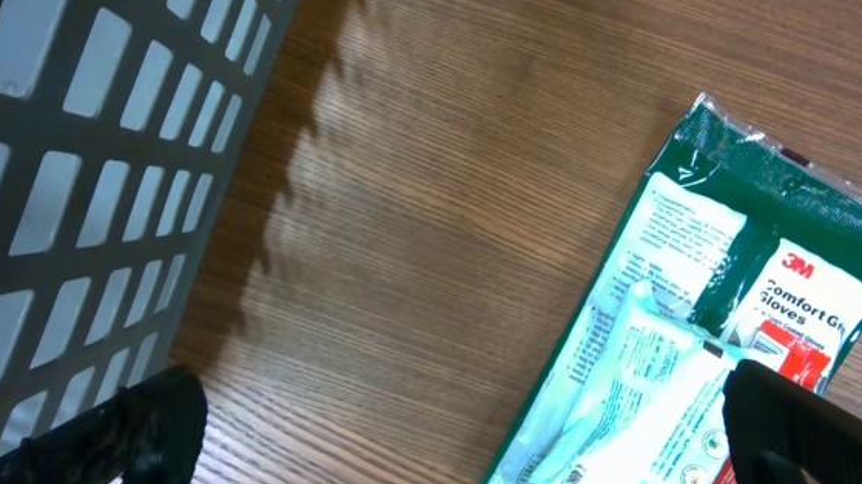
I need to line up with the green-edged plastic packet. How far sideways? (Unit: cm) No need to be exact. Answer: 15 right
